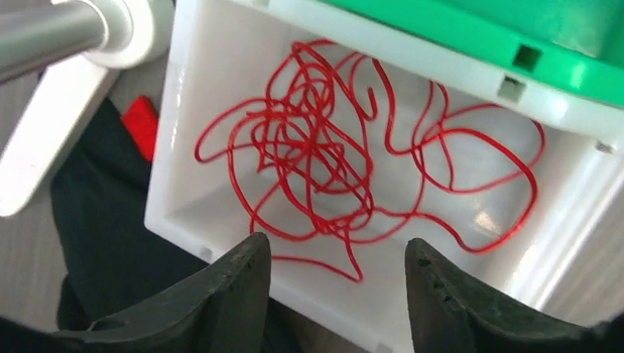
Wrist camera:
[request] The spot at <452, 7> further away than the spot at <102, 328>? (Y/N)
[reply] Y
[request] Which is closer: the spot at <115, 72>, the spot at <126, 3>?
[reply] spot at <126, 3>
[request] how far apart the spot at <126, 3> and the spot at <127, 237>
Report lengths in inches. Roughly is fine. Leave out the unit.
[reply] 6
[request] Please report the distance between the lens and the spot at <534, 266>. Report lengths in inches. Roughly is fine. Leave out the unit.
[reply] 7
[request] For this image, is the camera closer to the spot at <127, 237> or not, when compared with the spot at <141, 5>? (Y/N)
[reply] N
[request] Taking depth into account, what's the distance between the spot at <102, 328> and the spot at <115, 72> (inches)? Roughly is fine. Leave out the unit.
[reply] 9
